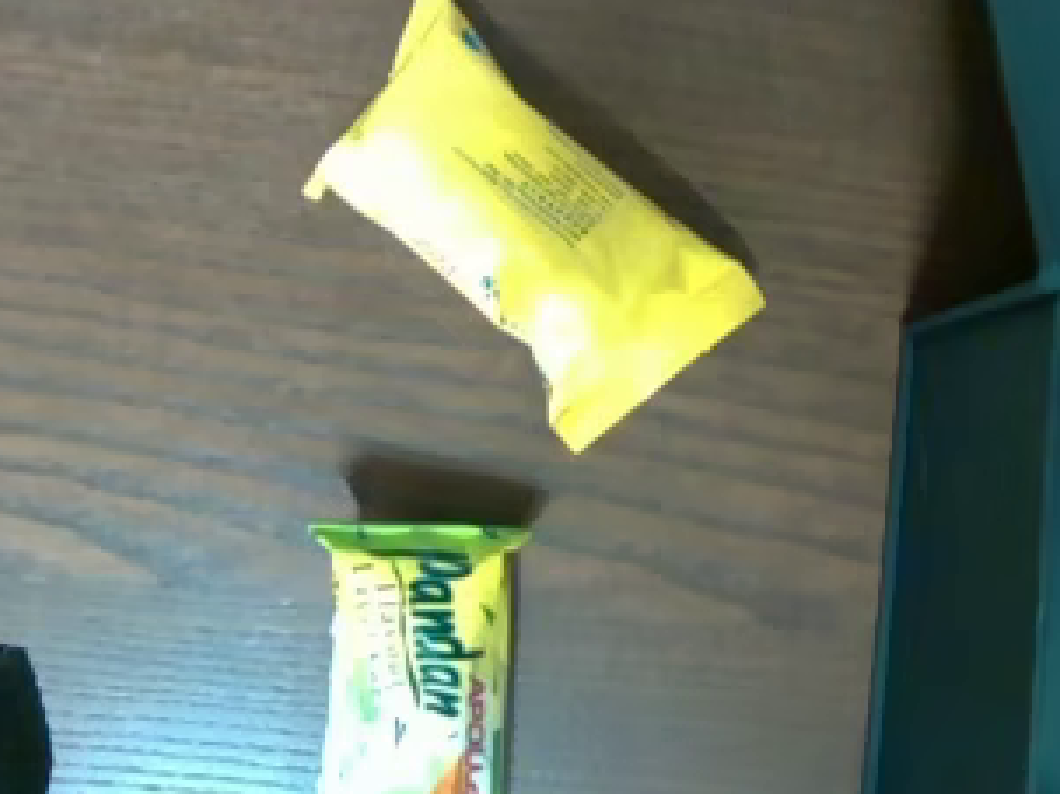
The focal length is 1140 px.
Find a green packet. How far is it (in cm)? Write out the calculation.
Location: (421, 575)
Edge pixels: (325, 728), (503, 736)
Size in the image = √((503 - 325)² + (736 - 728)²) = 178 px
Real size ≈ 4.7 cm
Distance = focal length · real size / size in the image = 1140 · 4.7 / 178 = 30.1 cm
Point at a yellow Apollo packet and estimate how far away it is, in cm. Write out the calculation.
Location: (585, 271)
Edge pixels: (382, 95), (672, 374)
Size in the image = √((672 - 382)² + (374 - 95)²) = 402 px
Real size ≈ 10.2 cm
Distance = focal length · real size / size in the image = 1140 · 10.2 / 402 = 28.9 cm
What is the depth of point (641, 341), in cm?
28.8
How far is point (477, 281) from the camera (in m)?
0.29
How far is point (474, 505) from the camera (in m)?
0.31
